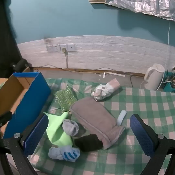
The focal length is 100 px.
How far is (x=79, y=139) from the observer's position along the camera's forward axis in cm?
27.3

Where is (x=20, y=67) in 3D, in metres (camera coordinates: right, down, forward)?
(-0.828, -0.240, 1.019)

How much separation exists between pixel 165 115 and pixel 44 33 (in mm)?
1137

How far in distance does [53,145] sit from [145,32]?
0.945 m

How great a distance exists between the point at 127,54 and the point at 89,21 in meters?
0.445

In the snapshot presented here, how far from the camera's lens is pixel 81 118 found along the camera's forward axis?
1.058 feet

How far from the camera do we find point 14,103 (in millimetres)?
415

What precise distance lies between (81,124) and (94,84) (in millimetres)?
187

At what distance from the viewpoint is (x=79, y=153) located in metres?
0.238

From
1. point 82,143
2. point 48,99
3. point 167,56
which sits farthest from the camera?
point 167,56

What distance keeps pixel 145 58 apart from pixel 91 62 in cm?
55.0

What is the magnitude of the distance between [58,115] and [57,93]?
3.76 inches

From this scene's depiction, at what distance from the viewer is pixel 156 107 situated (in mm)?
340

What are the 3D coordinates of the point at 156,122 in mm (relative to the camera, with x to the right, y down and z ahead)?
(265, 136, 302)

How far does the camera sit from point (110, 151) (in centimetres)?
26.1

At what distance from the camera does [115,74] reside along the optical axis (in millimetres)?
1018

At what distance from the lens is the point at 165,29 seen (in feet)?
1.748

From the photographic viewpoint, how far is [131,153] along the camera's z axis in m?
0.244

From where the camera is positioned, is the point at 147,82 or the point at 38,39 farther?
the point at 38,39

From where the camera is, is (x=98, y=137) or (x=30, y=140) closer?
(x=30, y=140)

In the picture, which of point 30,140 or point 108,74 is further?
point 108,74

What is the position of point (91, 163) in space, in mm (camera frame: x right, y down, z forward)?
(10, 226, 235)

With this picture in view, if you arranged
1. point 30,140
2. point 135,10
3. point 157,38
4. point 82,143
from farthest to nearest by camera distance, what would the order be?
point 157,38
point 135,10
point 82,143
point 30,140
